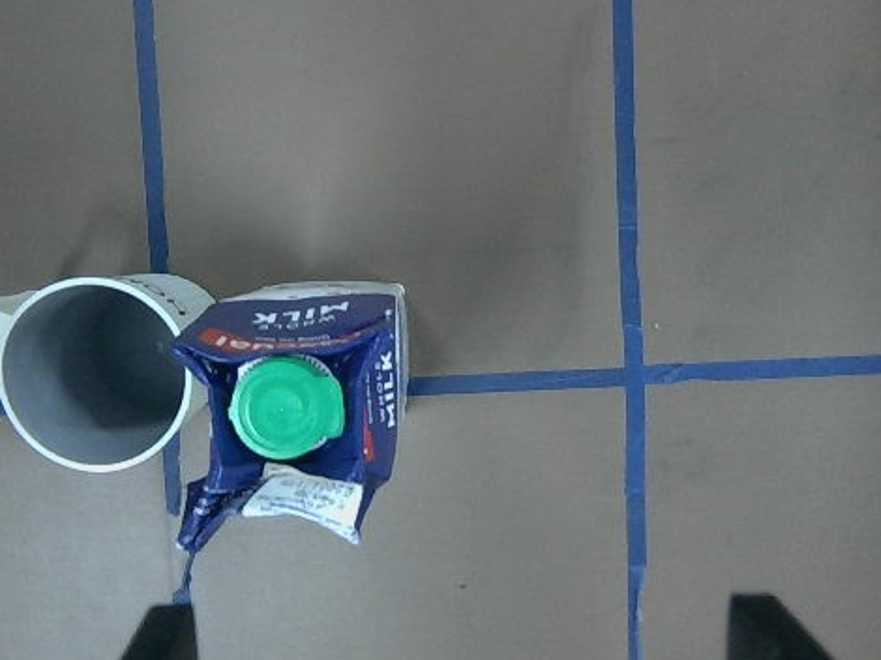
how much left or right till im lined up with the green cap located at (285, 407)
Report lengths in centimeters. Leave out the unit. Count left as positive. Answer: 4.4
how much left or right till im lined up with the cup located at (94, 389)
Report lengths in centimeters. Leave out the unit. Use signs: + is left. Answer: 16.3
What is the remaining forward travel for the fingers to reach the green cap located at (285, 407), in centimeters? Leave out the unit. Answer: 10.3
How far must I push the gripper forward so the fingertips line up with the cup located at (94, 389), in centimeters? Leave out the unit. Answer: 28.1
